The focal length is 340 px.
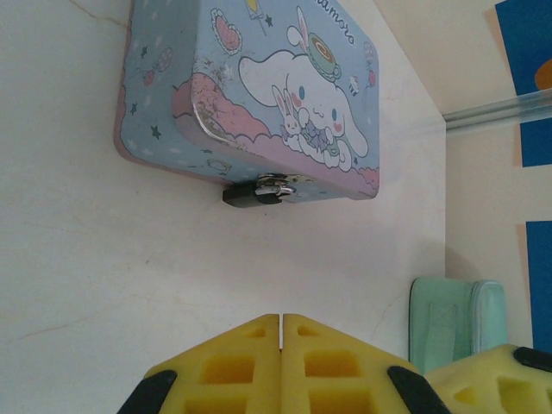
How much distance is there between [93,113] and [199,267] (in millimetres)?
108

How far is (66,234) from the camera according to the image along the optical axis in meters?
0.162

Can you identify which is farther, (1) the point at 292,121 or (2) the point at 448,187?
(2) the point at 448,187

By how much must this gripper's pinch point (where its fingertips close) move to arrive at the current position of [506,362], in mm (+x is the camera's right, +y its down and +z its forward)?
(66, 11, 5)

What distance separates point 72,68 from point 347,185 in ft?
0.550

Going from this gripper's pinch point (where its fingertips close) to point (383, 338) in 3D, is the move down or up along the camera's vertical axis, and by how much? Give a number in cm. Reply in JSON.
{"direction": "down", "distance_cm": 12.9}

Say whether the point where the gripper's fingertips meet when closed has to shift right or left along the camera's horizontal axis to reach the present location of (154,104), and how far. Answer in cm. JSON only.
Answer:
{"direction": "left", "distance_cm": 5.7}

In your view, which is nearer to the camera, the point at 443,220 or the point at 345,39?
the point at 345,39

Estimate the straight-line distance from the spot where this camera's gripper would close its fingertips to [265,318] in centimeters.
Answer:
0.9

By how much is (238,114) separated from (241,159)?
0.023 metres

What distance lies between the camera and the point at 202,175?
0.213 m

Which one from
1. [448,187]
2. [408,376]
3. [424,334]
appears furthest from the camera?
[448,187]

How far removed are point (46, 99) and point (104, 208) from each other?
5.8 cm

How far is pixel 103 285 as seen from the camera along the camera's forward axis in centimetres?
17.3

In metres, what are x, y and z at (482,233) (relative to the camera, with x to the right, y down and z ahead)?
(0.412, 0.054, 0.673)

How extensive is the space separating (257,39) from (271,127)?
0.043 meters

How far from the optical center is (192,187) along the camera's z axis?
22.0 centimetres

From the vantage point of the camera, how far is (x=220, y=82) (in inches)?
5.71

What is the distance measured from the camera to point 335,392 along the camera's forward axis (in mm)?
59

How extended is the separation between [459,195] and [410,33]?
13.88 inches

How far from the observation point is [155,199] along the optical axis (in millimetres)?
199

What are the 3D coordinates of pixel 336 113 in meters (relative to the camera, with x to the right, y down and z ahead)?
(0.039, -0.060, 0.220)

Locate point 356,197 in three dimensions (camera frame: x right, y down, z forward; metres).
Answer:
(0.060, -0.006, 0.253)

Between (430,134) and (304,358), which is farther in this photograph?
(430,134)

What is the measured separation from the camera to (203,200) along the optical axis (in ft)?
0.741

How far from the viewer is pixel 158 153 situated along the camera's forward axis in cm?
17.3

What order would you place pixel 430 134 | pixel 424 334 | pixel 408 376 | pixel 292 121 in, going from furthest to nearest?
1. pixel 430 134
2. pixel 424 334
3. pixel 292 121
4. pixel 408 376
